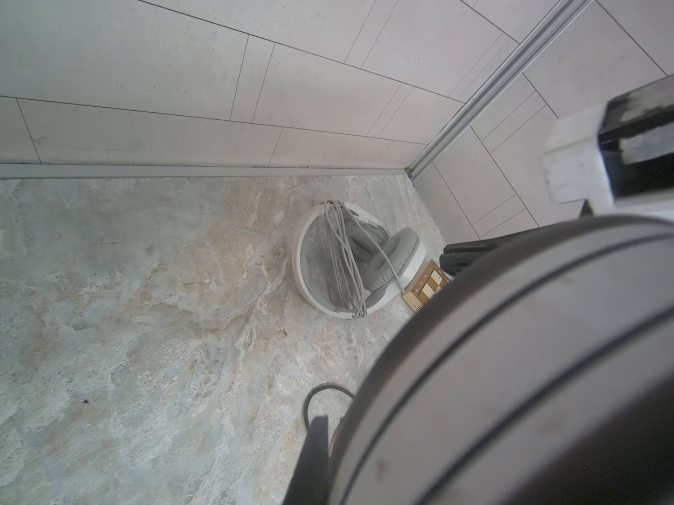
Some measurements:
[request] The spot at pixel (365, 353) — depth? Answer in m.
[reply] 0.465 meters.
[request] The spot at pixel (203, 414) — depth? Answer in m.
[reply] 0.314 meters.
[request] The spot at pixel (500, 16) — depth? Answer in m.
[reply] 0.527 meters.
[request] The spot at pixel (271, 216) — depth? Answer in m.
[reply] 0.499 meters.
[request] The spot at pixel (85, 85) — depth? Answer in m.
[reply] 0.328 meters.
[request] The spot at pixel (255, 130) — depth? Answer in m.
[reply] 0.493 meters.
